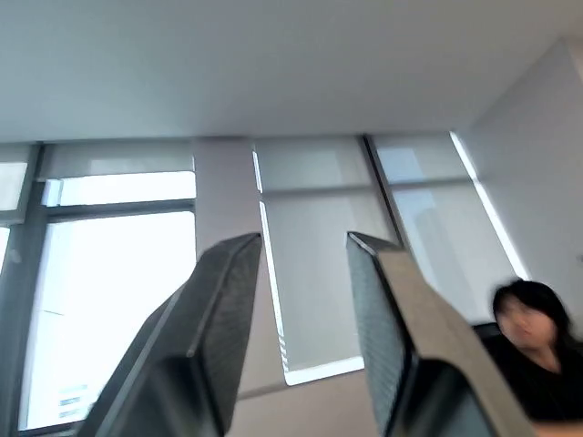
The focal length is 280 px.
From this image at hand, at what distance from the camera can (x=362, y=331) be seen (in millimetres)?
80

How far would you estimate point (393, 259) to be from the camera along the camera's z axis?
71 millimetres

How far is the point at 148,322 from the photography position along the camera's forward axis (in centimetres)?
6.1

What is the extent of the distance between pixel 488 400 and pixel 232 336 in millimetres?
54

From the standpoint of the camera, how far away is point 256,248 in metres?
0.092

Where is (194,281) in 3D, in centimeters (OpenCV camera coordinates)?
(-2.4, 1.2, 6.7)

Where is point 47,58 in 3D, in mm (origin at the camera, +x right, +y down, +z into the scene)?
(-919, -646, 1007)

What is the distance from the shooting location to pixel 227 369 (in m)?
0.068

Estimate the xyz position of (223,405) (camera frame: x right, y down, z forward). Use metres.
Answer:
(-0.017, 0.041, 0.066)

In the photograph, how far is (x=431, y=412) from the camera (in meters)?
0.058

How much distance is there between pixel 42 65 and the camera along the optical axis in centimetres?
102.6

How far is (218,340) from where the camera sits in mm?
63

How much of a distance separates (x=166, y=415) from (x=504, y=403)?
62mm

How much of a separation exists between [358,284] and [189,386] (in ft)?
0.165

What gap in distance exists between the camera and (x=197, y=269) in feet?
0.231
